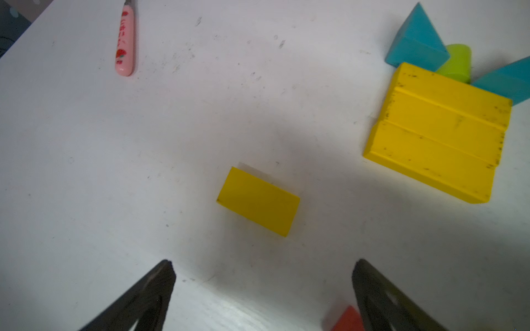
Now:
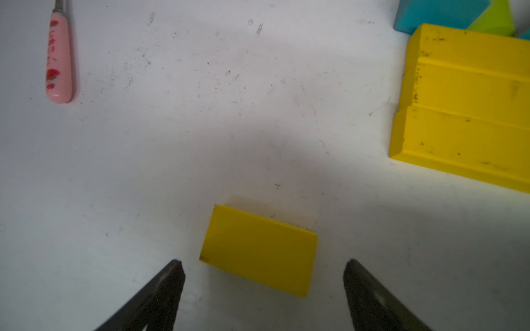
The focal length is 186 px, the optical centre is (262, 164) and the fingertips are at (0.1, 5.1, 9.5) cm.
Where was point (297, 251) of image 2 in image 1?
[285, 206]
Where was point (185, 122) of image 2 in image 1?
[215, 105]
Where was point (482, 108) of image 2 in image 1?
[432, 130]
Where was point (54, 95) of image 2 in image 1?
[120, 69]
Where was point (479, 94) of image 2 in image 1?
[432, 120]
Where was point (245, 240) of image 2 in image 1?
[250, 193]
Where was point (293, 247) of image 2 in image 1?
[283, 203]
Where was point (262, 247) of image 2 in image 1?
[261, 199]
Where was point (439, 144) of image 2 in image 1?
[397, 150]
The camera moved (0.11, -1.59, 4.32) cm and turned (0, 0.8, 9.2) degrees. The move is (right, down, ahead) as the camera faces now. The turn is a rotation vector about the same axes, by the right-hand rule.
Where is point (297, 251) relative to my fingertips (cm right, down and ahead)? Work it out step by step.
In image 1: (285, 206)
Lens distortion: small
Corrected for the turn = (285, 206) rotated by (0, -0.8, -9.2) degrees = (289, 202)
Disparity in y = 202 - 251 = -49 px
Pixels from centre = 202 - 164 = 38 px
Depth = (focal length * move down - pixels from centre * move ahead) / disparity = (186 * (-1.59) - 38 * 4.32) / (-49) = (-295.74 - 164.16) / (-49) = -459.9 / (-49) = 9.4 cm
Right of the camera ≈ 1.8 cm
Down from the camera ≈ 4.1 cm
Offset = (right, down, depth) - fingertips = (1.8, 4.1, 9.4) - (0.1, 5.1, 9.5) = (1.7, -1.0, -0.1) cm
Between the fingers? yes
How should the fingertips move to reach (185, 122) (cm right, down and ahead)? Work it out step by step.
In image 1: (215, 105)
Lens distortion: small, but non-square pixels can throw off triangulation
Depth by eye ≈ 13.7 cm
Right of the camera ≈ -5.7 cm
Down from the camera ≈ -2.9 cm
Offset = (right, down, depth) - fingertips = (-5.7, -2.9, 13.7) - (0.1, 5.1, 9.5) = (-5.8, -8.0, 4.2) cm
Between the fingers? no
